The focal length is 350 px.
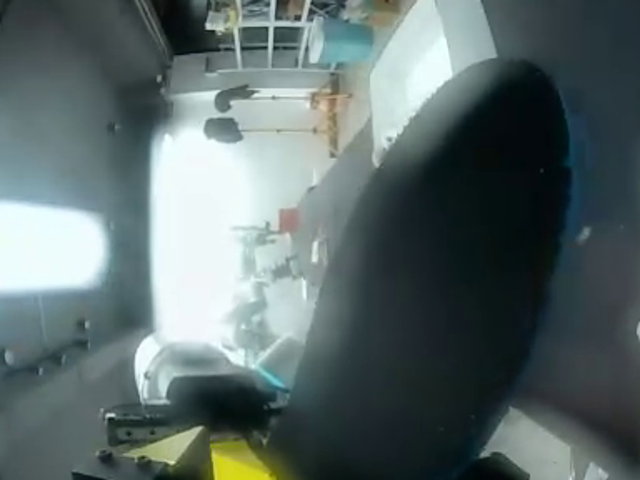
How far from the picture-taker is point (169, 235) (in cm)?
464.9

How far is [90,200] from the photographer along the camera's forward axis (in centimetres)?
367.1

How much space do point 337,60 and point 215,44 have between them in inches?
98.31

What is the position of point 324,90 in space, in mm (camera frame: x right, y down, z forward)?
(78, -2250, 4949)

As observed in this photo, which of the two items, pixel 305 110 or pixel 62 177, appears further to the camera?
pixel 305 110

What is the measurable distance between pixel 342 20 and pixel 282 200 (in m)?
2.577

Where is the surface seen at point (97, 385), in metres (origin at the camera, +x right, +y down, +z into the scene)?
(-2.664, 1.622, 3.312)

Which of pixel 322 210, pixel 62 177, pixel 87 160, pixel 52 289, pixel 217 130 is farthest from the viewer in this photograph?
pixel 217 130

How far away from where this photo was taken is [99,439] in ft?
9.992

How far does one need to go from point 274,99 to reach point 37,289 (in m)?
3.954

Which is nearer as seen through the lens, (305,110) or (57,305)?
(57,305)

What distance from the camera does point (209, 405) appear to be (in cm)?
19.5

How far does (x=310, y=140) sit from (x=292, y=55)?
143.9 cm

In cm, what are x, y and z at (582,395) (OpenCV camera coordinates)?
(31.6, 16.4, 29.9)

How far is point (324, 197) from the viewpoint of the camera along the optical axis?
206.2cm

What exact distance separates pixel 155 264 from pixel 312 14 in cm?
388.3

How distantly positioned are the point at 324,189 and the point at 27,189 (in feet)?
9.016

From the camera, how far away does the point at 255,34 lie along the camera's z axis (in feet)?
14.124

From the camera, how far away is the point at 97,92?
366.0 centimetres

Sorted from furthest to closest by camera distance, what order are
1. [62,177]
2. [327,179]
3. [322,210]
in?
[62,177] > [322,210] > [327,179]

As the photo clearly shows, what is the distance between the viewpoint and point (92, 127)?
3.627 metres

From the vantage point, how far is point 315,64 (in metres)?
4.752

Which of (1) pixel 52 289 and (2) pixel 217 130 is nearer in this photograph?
(1) pixel 52 289
